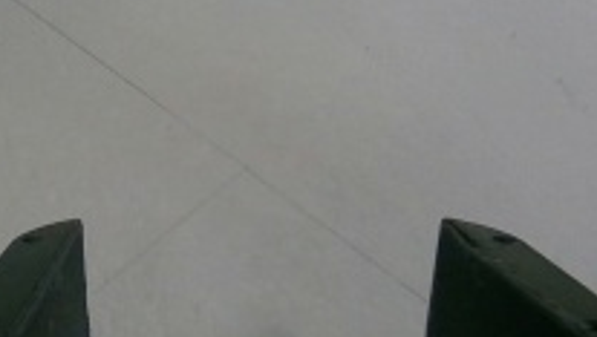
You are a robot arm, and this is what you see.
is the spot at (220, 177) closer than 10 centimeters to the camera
nope
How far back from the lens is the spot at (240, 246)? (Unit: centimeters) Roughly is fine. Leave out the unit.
16
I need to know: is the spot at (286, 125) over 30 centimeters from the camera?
nope
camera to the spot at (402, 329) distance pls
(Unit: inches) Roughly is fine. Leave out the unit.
6
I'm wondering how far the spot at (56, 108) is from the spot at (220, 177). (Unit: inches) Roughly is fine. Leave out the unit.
2
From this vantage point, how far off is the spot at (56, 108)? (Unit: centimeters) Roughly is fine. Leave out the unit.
18
